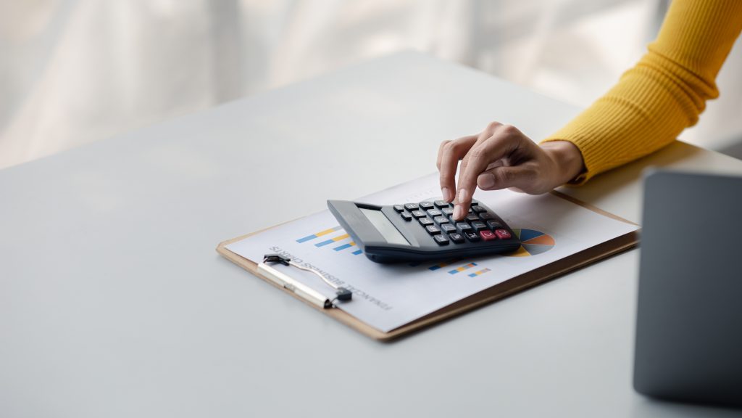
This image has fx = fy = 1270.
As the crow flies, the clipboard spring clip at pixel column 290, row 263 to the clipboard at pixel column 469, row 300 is 15.0 centimetres.
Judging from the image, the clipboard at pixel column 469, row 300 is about 33.0 centimetres long.
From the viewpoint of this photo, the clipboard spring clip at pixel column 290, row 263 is 103.0 centimetres away.
